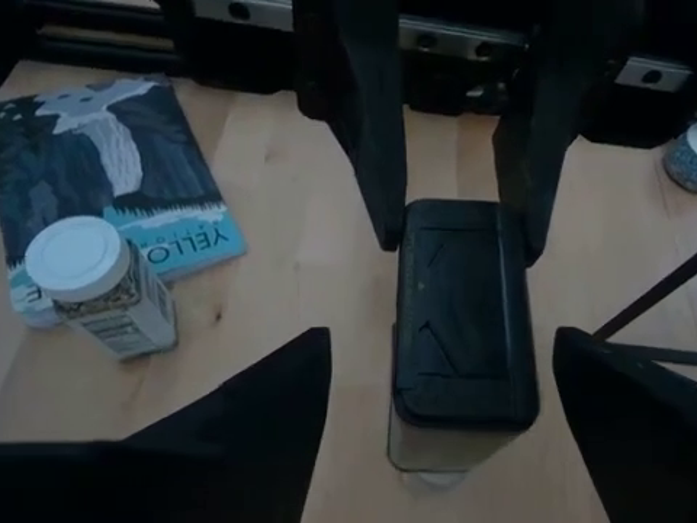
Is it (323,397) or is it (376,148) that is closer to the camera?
(323,397)

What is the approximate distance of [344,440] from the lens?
311 millimetres

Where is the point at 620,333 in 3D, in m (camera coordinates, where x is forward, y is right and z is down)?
(0.348, 0.214, 0.057)

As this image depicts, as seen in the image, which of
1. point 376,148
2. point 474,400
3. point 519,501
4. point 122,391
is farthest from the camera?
point 122,391

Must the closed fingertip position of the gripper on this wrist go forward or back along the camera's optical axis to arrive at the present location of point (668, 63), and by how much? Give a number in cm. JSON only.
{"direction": "forward", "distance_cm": 3.6}

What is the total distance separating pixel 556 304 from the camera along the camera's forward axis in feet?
1.183

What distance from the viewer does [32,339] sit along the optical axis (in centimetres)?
34.5

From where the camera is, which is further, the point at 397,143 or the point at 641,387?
the point at 397,143

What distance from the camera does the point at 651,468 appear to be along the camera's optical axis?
0.066 meters

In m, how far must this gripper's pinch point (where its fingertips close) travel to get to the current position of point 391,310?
0.250

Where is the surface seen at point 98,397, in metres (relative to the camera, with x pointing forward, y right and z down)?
(0.325, -0.163, 0.089)

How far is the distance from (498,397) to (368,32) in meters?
0.097

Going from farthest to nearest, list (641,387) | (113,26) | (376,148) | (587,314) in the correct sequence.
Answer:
1. (113,26)
2. (587,314)
3. (376,148)
4. (641,387)

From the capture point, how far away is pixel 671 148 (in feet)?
1.410

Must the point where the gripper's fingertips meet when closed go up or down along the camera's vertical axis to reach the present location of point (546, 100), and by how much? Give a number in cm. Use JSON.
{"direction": "up", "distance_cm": 6.4}

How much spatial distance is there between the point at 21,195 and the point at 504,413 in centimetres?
42.0

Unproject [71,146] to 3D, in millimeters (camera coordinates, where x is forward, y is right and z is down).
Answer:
(419, -230, -97)

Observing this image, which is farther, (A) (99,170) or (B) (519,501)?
(A) (99,170)

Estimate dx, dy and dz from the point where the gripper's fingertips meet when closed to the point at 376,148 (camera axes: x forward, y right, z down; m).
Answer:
(0.012, -0.015, -0.047)

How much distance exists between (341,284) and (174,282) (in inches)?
4.91

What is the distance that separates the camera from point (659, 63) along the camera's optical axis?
14.4 cm

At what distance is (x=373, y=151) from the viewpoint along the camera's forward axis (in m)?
0.119

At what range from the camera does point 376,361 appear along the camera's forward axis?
13.29 inches

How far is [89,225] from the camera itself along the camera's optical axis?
0.263m

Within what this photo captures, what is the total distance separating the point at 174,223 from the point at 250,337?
0.369 ft

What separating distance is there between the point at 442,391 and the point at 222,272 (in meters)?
0.302
